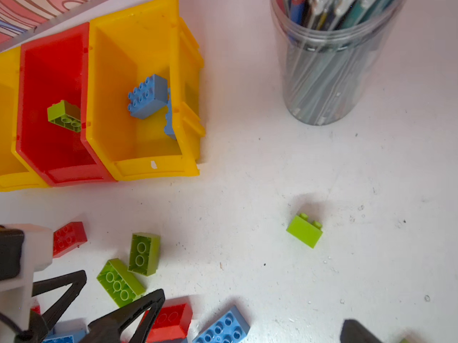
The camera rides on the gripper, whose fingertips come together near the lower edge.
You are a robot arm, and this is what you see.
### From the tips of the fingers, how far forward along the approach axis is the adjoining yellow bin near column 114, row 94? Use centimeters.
27.8 centimeters.

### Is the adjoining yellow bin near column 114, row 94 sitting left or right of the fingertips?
Left.

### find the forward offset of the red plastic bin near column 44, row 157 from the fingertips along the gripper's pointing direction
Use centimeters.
27.4 centimeters.

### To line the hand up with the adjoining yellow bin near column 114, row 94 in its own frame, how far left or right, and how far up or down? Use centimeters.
14.0 centimeters to the left / 5.7 centimeters up.

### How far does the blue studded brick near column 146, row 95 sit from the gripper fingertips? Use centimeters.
28.1 centimeters.

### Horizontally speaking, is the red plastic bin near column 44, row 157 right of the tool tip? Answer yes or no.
No.

